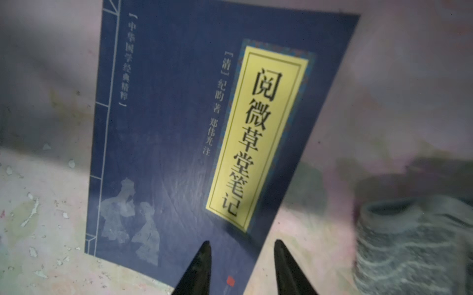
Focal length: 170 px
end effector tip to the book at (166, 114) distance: 4 in
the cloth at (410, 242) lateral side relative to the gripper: Right
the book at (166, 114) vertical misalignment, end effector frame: 2 in up
